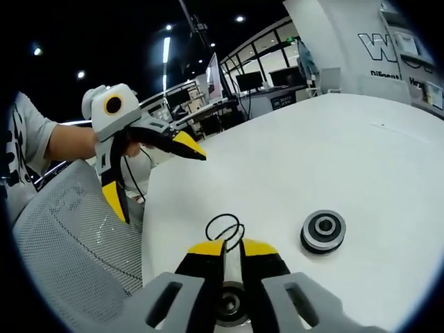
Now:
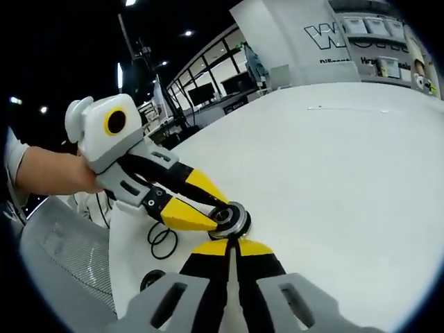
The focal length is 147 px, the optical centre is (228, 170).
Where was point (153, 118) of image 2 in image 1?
[196, 97]
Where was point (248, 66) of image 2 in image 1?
[300, 62]
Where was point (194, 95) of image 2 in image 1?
[241, 81]
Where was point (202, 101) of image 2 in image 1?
[248, 88]
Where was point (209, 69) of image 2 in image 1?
[257, 58]
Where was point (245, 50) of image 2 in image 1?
[297, 45]
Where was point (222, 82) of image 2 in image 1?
[270, 73]
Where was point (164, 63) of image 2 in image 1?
[213, 45]
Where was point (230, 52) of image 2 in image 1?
[281, 44]
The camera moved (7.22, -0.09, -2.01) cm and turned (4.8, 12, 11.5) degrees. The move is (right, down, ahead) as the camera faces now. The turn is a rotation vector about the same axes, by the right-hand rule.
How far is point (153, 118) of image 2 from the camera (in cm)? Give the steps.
In image 1: (196, 97)
Lens distortion: too large to triangulate
Estimated depth ≈ 351.3 cm
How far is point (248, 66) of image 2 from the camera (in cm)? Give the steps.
In image 1: (300, 62)
Lens distortion: too large to triangulate
Estimated depth ≈ 195.8 cm
